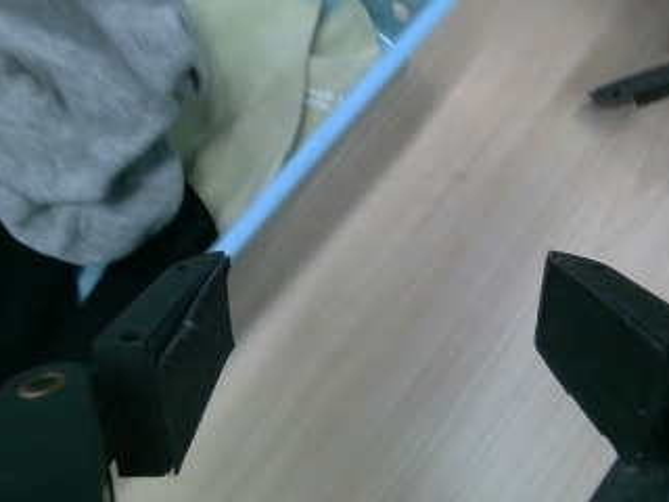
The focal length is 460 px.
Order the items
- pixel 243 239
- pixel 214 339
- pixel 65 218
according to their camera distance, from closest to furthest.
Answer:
pixel 214 339 < pixel 243 239 < pixel 65 218

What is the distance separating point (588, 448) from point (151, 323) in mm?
238

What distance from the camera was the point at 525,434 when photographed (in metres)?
0.22

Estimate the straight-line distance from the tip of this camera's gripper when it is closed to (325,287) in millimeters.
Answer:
105

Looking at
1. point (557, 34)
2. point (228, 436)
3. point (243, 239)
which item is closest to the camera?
point (243, 239)

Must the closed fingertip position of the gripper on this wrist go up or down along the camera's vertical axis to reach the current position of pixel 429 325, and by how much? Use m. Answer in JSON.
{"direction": "down", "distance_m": 0.029}

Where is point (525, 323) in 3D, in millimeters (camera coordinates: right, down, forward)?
(96, 36, 227)

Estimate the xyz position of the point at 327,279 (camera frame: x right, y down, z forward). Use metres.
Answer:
(-0.003, 0.013, 0.217)

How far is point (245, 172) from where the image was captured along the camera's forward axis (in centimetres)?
19.9

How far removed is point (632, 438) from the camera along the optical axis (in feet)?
0.23

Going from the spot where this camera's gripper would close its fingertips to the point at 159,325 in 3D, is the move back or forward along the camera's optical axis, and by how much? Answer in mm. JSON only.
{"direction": "back", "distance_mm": 43}

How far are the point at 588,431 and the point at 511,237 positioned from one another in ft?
0.35

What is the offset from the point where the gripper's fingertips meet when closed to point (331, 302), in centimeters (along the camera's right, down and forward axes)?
(-1.3, 1.7, 10.3)

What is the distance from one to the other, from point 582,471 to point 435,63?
218 millimetres

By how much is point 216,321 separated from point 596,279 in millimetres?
73

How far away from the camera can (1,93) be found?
18.4 cm

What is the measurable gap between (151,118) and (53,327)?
3.97 inches

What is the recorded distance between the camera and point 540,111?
0.23m

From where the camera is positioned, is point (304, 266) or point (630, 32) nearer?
point (304, 266)

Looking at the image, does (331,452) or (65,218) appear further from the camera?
(331,452)

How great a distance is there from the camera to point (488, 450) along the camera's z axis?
22.1 cm

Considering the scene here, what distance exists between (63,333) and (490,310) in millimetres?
194

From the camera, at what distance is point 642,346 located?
68 mm

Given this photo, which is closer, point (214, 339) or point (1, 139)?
point (214, 339)

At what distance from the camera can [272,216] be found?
0.22 m

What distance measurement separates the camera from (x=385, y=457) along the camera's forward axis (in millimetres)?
216

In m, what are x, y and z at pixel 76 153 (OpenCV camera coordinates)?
(-0.103, -0.039, 0.182)
